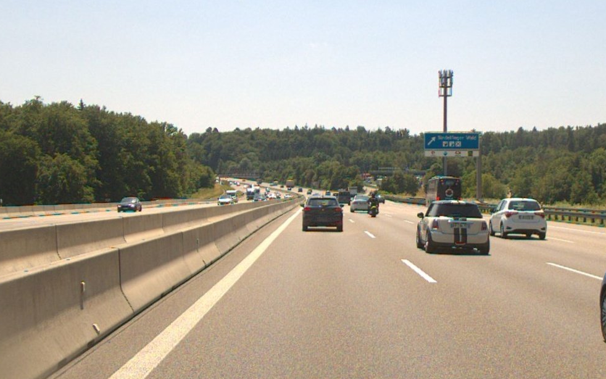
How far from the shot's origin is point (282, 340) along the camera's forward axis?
10552 mm

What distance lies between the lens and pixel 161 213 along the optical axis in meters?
29.6

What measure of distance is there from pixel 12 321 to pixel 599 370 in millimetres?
5045

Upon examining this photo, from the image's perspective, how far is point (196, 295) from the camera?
15.2 m

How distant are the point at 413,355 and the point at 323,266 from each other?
1189 centimetres

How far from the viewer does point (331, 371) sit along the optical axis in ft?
28.5

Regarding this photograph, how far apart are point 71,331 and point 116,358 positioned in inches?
19.1

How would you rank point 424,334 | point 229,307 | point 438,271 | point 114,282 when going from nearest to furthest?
point 424,334, point 114,282, point 229,307, point 438,271

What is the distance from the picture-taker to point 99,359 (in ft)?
30.5

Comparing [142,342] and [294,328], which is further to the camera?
[294,328]

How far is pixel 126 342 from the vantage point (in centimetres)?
1033

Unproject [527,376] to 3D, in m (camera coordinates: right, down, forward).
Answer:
(1.91, 1.52, 8.44)

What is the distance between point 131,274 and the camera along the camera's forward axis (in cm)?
1288

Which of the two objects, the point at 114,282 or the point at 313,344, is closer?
the point at 313,344

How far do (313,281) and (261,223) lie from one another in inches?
1051

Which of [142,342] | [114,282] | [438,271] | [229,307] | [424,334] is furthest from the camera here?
[438,271]

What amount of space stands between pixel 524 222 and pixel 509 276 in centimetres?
1765

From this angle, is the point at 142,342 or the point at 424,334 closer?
the point at 142,342

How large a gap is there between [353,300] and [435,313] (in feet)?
6.20

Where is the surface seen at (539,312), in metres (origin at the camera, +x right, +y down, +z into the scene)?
(3.13, 1.55, 13.15)

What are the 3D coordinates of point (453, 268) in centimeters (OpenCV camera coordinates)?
(318, 159, 2089)

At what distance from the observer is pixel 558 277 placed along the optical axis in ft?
62.6

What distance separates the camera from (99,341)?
33.3 ft
